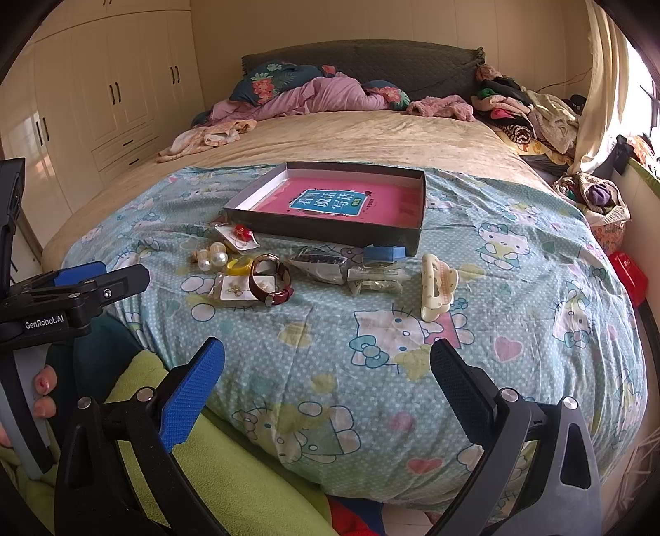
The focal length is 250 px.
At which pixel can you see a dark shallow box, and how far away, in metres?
(416,237), 0.293 metres

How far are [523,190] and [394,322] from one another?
48.0cm

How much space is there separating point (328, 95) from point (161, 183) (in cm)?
118.7

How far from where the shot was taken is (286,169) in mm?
530

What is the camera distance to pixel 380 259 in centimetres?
28.0

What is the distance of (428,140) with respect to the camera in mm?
776

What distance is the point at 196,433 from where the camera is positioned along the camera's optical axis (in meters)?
0.182

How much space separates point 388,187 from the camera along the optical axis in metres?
0.465

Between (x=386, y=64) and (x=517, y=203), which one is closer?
(x=517, y=203)

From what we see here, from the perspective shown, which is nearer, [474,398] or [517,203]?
[474,398]

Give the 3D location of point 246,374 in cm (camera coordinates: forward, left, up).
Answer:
(22.6, 8.0, -10.3)

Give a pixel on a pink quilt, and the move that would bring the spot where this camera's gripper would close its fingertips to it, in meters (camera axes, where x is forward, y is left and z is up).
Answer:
(321, 96), offset (1.190, 0.042, 1.128)

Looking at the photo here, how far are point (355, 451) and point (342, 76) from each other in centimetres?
218.4

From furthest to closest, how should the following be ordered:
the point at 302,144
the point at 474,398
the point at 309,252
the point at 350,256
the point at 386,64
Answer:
the point at 386,64, the point at 302,144, the point at 350,256, the point at 309,252, the point at 474,398

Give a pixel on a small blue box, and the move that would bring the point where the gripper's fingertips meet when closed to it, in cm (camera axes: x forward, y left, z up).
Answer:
(386, 252), offset (14.4, -6.3, 5.7)

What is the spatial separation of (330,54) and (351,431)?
7.862 feet

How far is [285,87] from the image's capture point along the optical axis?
1.274 meters

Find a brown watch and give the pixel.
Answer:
(270,278)

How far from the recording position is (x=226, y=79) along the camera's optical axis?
2039 mm

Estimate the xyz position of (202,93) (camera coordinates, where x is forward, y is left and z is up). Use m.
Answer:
(2.202, 1.504, 2.117)

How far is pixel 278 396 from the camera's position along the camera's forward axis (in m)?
0.211
